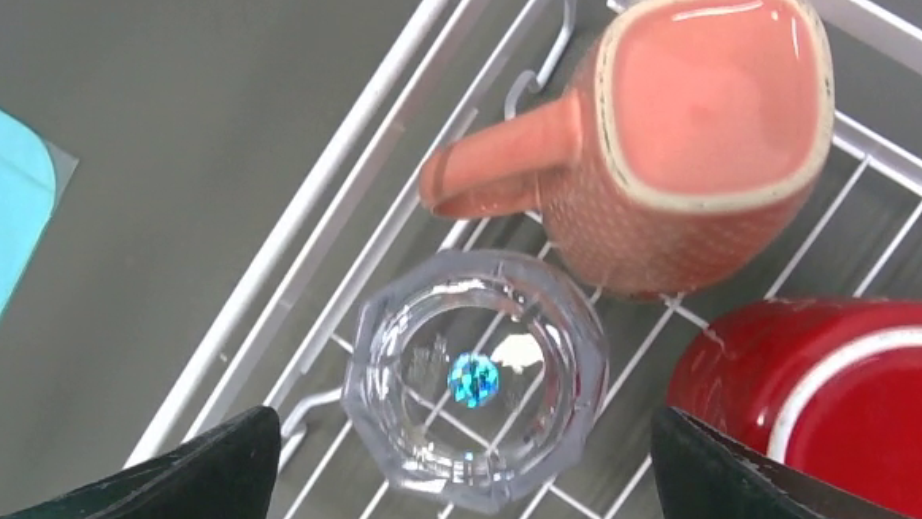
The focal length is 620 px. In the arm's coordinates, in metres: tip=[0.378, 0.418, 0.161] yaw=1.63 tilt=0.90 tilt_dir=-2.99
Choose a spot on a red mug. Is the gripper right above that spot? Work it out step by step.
Red mug: at (862, 394)
Going straight down, the gripper lands at: (468, 415)
Gap right in the picture ≈ 0.095 m
Gap up in the picture ≈ 0.006 m
Picture right, in the arm's axes = (cos(yaw), sin(yaw)) = (cos(1.63), sin(1.63)) = (-0.059, 0.998)
Picture up, in the arm's axes = (-sin(yaw), cos(yaw)) = (-0.998, -0.059)
Move = gap right × picture right + gap up × picture up = 0.095 × (-0.059, 0.998) + 0.006 × (-0.998, -0.059) = (-0.012, 0.094) m
New position = tip + move = (0.378, 0.418) + (-0.012, 0.094) = (0.366, 0.512) m
Length of the move = √((-0.012)² + 0.094²) = 0.095 m
Lined up (within 0.02 m)? 0.095 ≥ 0.02, so no
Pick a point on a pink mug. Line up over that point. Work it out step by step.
Pink mug: at (686, 140)
Going straight down, the gripper lands at: (468, 415)
Gap right in the picture ≈ 0.049 m
Gap up in the picture ≈ 0.061 m
Picture right, in the arm's axes = (cos(yaw), sin(yaw)) = (cos(1.63), sin(1.63)) = (-0.059, 0.998)
Picture up, in the arm's axes = (-sin(yaw), cos(yaw)) = (-0.998, -0.059)
Move = gap right × picture right + gap up × picture up = 0.049 × (-0.059, 0.998) + 0.061 × (-0.998, -0.059) = (-0.064, 0.045) m
New position = tip + move = (0.378, 0.418) + (-0.064, 0.045) = (0.314, 0.463) m
Length of the move = √((-0.064)² + 0.045²) = 0.078 m
Lined up before the move (within 0.02 m)? 0.078 ≥ 0.02, so no
